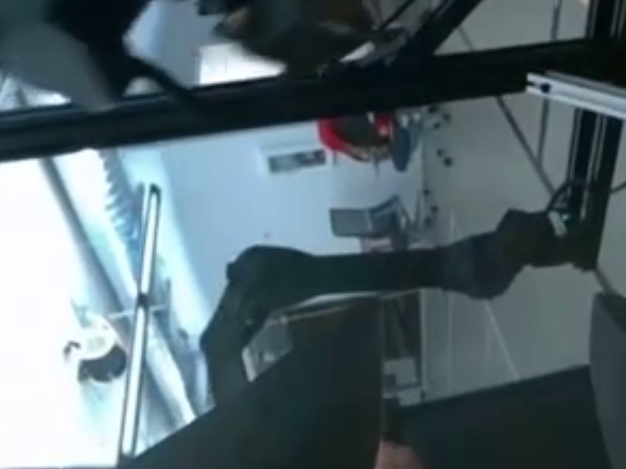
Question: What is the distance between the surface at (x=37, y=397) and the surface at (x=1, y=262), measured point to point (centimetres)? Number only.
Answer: 82

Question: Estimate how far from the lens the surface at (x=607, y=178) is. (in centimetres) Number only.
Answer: 72

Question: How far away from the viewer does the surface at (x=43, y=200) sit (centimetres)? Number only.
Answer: 478

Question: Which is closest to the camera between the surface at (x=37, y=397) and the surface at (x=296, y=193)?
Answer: surface at (x=37, y=397)

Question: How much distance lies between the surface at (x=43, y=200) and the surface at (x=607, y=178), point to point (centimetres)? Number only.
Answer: 453

